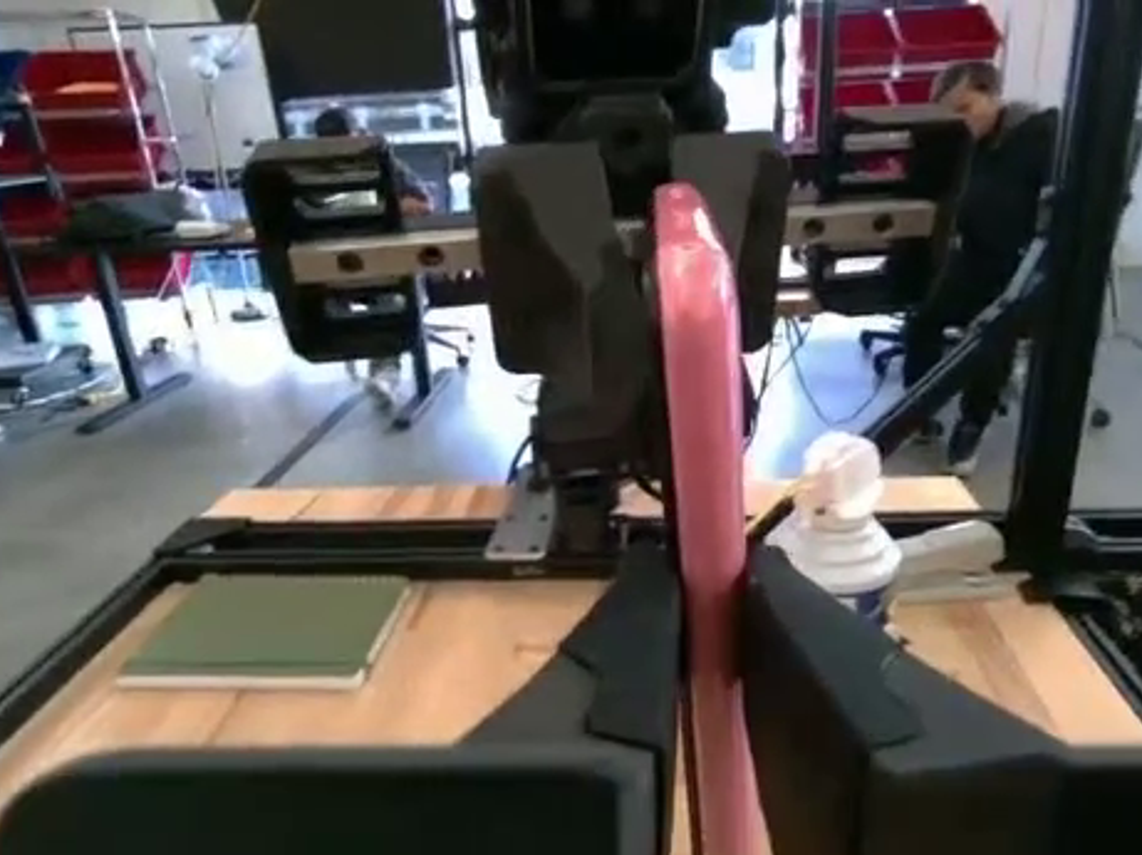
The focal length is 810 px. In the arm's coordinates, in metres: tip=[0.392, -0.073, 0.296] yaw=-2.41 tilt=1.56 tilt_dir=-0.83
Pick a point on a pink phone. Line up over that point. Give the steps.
Pink phone: pixel (694, 472)
Going straight down, the gripper lands at: (713, 593)
Offset right in the image ~ -0.002 m
Offset up in the image ~ -0.007 m (as if seen from straight overhead; perspective puts the point's pixel above the landing spot)
Image right, in the arm's axes = (cos(yaw), sin(yaw)) = (cos(-2.41), sin(-2.41)) = (-0.744, -0.668)
Image up, in the arm's axes = (-sin(yaw), cos(yaw)) = (0.668, -0.744)
Move = offset right * image right + offset up * image up = -0.002 * (-0.744, -0.668) + (-0.007) * (0.668, -0.744) = (-0.003, 0.007) m
Goal = tip + move = (0.392, -0.073) + (-0.003, 0.007) = (0.389, -0.066) m
Distance to move = sqrt((-0.003)**2 + 0.007**2) = 0.008 m
Lined up already (within 0.02 m)? 0.008 < 0.02, so yes
